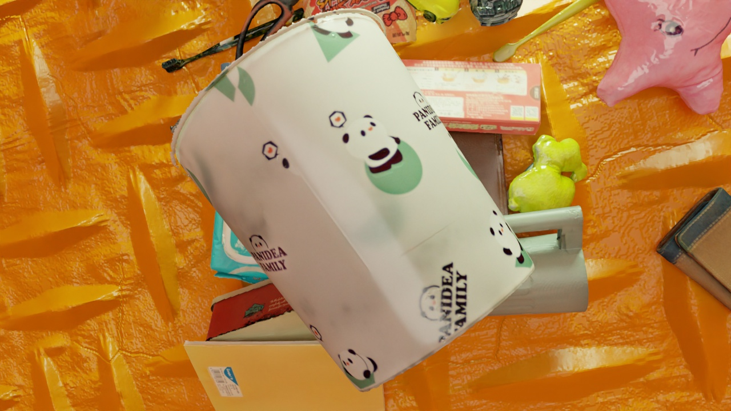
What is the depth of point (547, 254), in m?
0.50
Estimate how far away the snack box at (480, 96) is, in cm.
56.2
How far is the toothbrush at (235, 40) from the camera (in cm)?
61.8
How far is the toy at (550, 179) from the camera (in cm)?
55.5
